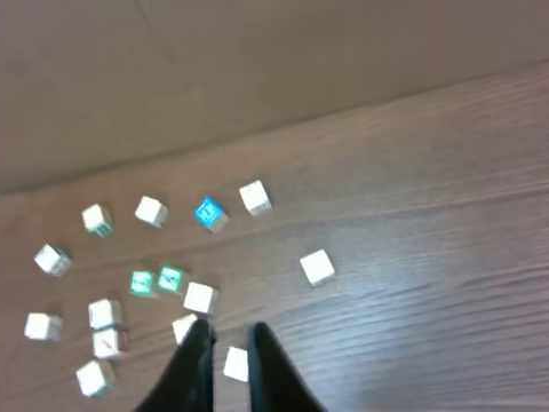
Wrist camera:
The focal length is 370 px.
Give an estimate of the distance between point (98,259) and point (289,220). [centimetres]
29.6
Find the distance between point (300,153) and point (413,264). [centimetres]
20.7
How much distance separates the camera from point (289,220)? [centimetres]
49.6
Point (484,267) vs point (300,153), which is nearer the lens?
point (484,267)
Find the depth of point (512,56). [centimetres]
48.2
